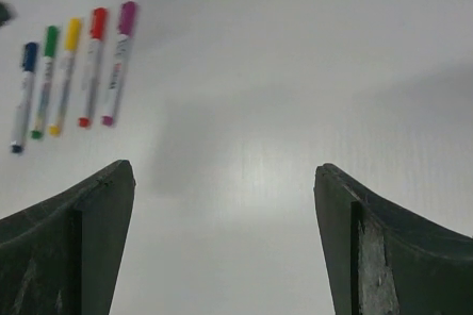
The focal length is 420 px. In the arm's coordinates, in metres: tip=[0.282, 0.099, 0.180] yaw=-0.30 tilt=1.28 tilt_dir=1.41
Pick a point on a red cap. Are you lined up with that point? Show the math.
Red cap: pixel (100, 12)
Going straight down, the gripper lands at: (341, 224)
Gap right in the image ≈ -0.249 m
Gap up in the image ≈ 0.245 m
Image right, in the arm's axes = (cos(yaw), sin(yaw)) = (cos(-0.30), sin(-0.30)) = (0.955, -0.296)
Image up, in the arm's axes = (-sin(yaw), cos(yaw)) = (0.296, 0.955)
Move = gap right * image right + gap up * image up = -0.249 * (0.955, -0.296) + 0.245 * (0.296, 0.955) = (-0.165, 0.308) m
Goal = tip + move = (0.282, 0.099) + (-0.165, 0.308) = (0.117, 0.407) m
Distance to move = sqrt((-0.165)^2 + 0.308^2) = 0.349 m
Lined up (within 0.02 m)? 0.349 >= 0.02, so no
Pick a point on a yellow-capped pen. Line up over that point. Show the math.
Yellow-capped pen: pixel (75, 25)
Going straight down, the gripper lands at: (341, 224)
Gap right in the image ≈ -0.288 m
Gap up in the image ≈ 0.242 m
Image right, in the arm's axes = (cos(yaw), sin(yaw)) = (cos(-0.30), sin(-0.30)) = (0.955, -0.296)
Image up, in the arm's axes = (-sin(yaw), cos(yaw)) = (0.296, 0.955)
Move = gap right * image right + gap up * image up = -0.288 * (0.955, -0.296) + 0.242 * (0.296, 0.955) = (-0.203, 0.316) m
Goal = tip + move = (0.282, 0.099) + (-0.203, 0.316) = (0.079, 0.415) m
Distance to move = sqrt((-0.203)^2 + 0.316^2) = 0.376 m
Lined up to begin with (within 0.02 m)? 0.376 >= 0.02, so no
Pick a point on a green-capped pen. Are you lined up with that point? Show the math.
Green-capped pen: pixel (51, 35)
Going straight down, the gripper lands at: (341, 224)
Gap right in the image ≈ -0.324 m
Gap up in the image ≈ 0.236 m
Image right, in the arm's axes = (cos(yaw), sin(yaw)) = (cos(-0.30), sin(-0.30)) = (0.955, -0.296)
Image up, in the arm's axes = (-sin(yaw), cos(yaw)) = (0.296, 0.955)
Move = gap right * image right + gap up * image up = -0.324 * (0.955, -0.296) + 0.236 * (0.296, 0.955) = (-0.240, 0.321) m
Goal = tip + move = (0.282, 0.099) + (-0.240, 0.321) = (0.042, 0.420) m
Distance to move = sqrt((-0.240)^2 + 0.321^2) = 0.401 m
Lined up (within 0.02 m)? 0.401 >= 0.02, so no
